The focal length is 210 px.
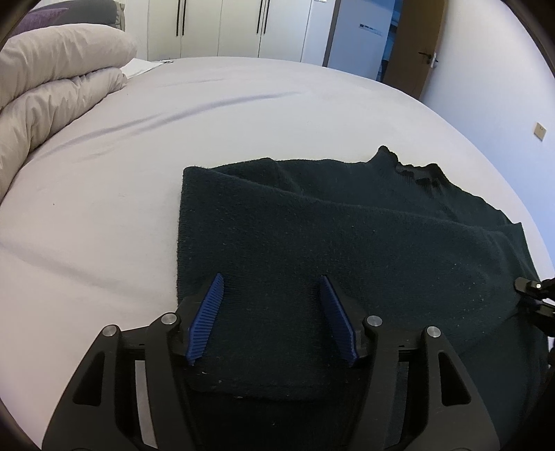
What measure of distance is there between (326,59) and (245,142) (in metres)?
3.010

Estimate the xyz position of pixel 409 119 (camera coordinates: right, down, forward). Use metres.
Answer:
(0.426, -0.327, 0.503)

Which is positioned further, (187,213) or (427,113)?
(427,113)

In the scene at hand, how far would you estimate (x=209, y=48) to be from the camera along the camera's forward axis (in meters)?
1.629

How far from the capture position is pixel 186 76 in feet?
1.786

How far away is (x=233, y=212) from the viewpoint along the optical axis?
0.154m

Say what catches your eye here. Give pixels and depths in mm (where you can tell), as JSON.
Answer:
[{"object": "rolled beige duvet", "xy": [52, 90]}, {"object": "dark green knit sweater", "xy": [347, 250], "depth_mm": 146}, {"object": "white bed sheet", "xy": [103, 207], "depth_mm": 161}, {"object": "scalloped neckline", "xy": [412, 170], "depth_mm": 261}]

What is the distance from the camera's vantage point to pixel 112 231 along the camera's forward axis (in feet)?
0.482

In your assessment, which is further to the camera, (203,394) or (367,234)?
(367,234)

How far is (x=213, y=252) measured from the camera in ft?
0.451

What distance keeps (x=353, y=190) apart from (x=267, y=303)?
144 millimetres

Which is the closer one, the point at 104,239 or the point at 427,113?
the point at 104,239

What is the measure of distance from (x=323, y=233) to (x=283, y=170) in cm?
8.1

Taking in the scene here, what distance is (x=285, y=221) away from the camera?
0.512ft

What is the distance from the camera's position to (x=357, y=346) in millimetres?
63

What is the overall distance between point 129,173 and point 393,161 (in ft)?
1.104

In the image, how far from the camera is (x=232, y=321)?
11.1 centimetres

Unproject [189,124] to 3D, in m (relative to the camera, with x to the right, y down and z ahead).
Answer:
(-0.126, -0.153, 0.281)
